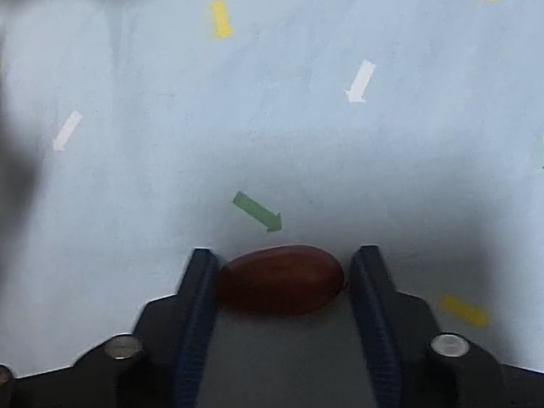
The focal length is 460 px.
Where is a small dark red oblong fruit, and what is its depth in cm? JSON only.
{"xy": [281, 281], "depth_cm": 11.2}
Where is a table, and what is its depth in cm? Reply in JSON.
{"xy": [426, 46], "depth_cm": 14.0}
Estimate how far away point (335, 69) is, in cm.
14.0
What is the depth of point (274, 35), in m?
0.144
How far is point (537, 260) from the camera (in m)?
0.120
